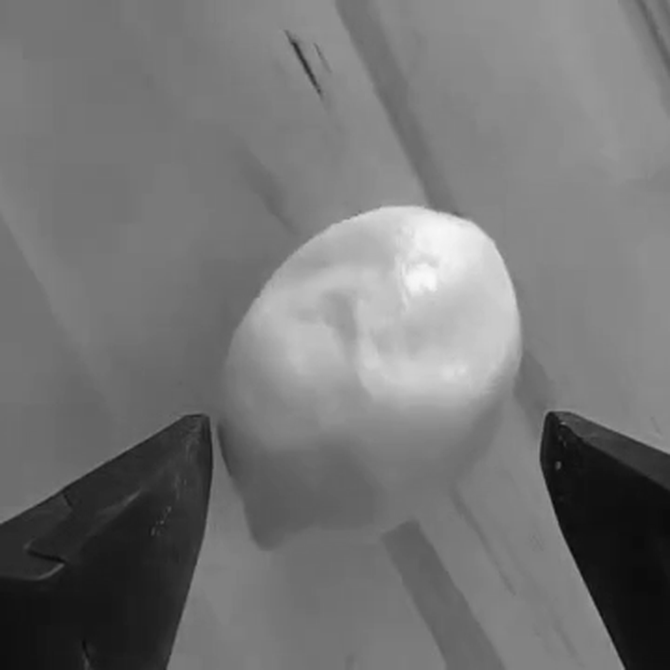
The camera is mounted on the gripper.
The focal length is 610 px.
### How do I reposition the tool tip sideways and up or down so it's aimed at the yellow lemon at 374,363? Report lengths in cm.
0.4 to the left and 1.7 up

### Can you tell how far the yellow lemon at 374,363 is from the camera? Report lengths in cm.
9.8

